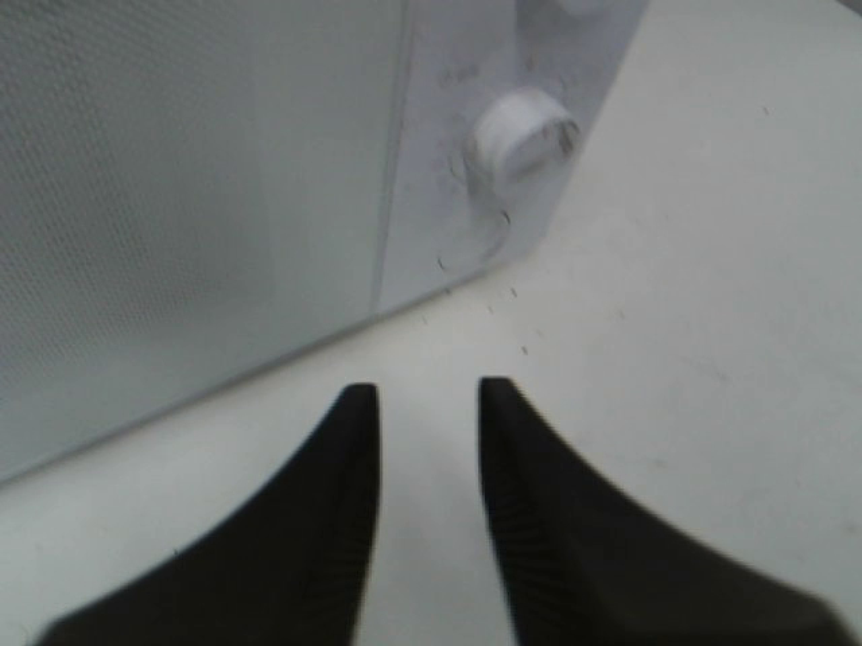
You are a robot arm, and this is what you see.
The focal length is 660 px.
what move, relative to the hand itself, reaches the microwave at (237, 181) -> From the current fingertip position, the microwave at (237, 181) is reached by moving 54 mm to the left, 35 mm up and 90 mm forward.
